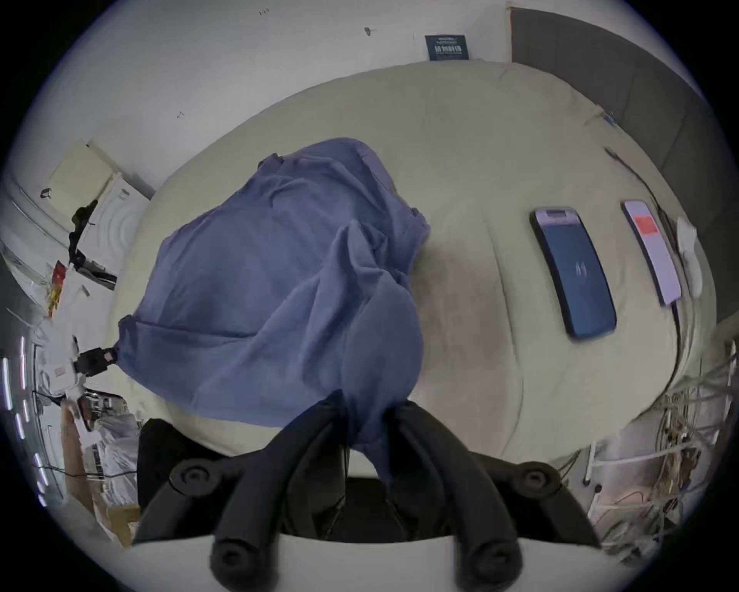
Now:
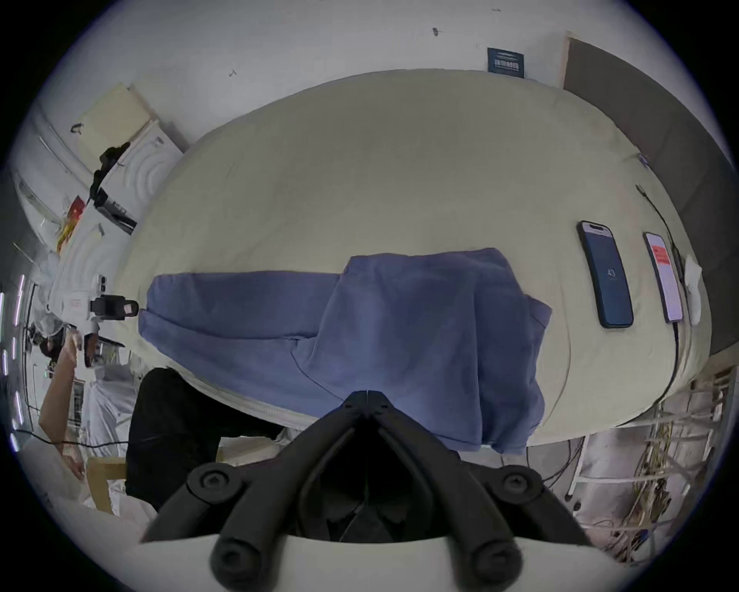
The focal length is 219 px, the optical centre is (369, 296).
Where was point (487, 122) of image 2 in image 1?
[419, 116]
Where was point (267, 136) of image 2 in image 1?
[211, 176]
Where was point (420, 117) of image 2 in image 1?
[347, 128]
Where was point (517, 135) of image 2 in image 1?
[453, 124]
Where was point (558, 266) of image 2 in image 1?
[504, 281]
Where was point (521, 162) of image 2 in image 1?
[456, 155]
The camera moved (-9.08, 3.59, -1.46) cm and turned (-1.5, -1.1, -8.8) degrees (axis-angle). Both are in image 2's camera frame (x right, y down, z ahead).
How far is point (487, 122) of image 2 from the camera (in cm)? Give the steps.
Same point in image 1: (419, 116)
Lens distortion: too large to triangulate
Depth ≈ 30.2 cm
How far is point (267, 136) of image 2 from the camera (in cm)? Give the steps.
Same point in image 1: (211, 176)
Lens distortion: too large to triangulate
Depth ≈ 46.3 cm
